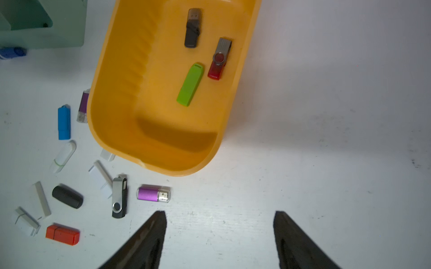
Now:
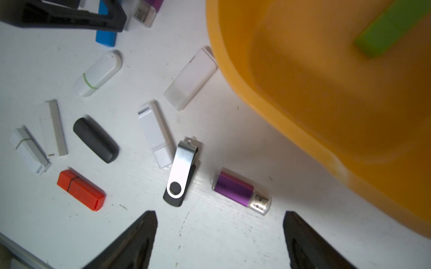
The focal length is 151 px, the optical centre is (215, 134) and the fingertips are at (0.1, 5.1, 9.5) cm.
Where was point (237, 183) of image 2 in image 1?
[149, 189]
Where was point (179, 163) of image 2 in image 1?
[115, 190]
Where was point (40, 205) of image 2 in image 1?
[35, 260]
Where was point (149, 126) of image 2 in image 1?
[96, 176]
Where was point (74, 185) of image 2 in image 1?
[57, 232]
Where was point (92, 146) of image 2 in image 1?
[65, 201]
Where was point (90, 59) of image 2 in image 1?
[57, 150]
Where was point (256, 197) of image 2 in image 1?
[160, 194]
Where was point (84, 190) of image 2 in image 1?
[64, 233]
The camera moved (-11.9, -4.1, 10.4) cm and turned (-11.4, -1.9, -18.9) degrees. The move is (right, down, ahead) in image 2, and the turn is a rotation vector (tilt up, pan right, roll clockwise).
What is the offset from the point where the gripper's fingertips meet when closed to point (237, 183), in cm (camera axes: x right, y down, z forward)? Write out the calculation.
In image 1: (149, 189)
Lens distortion: small
With the camera's turn undone = (149, 189) rotated by (11.4, 1.9, 18.9) degrees = (148, 135)
Shift in x = 148 − 237 = -89 px
Pixels from centre = 148 − 215 = -67 px
Depth = (focal length × move right − pixels from centre × move ahead) / shift = (151 × (-11.9) − (-67) × 10.4) / (-89) = (-1796.9 − (-696.8)) / (-89) = -1100.1 / (-89) = 12.4 cm
Right of the camera ≈ 1.9 cm
Down from the camera ≈ 3.8 cm
From the fingertips = (right, down, depth) − fingertips = (1.9, 3.8, 12.4) − (0.1, 5.1, 9.5) = (1.8, -1.3, 2.9) cm
Would the fingertips close on that exact spot? no
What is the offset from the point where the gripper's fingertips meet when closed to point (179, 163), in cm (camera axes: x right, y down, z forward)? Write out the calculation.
In image 1: (115, 190)
Lens distortion: small
With the camera's turn undone = (115, 190) rotated by (11.4, 1.9, 18.9) degrees = (118, 125)
Shift in x = 118 − 179 = -61 px
Pixels from centre = 118 − 215 = -97 px
Depth = (focal length × move right − pixels from centre × move ahead) / shift = (151 × (-11.9) − (-97) × 10.4) / (-61) = (-1796.9 − (-1008.8)) / (-61) = -788.1 / (-61) = 12.9 cm
Right of the camera ≈ -3.0 cm
Down from the camera ≈ 2.3 cm
From the fingertips = (right, down, depth) − fingertips = (-3.0, 2.3, 12.9) − (0.1, 5.1, 9.5) = (-3.1, -2.8, 3.4) cm
Would the fingertips close on that exact spot? no
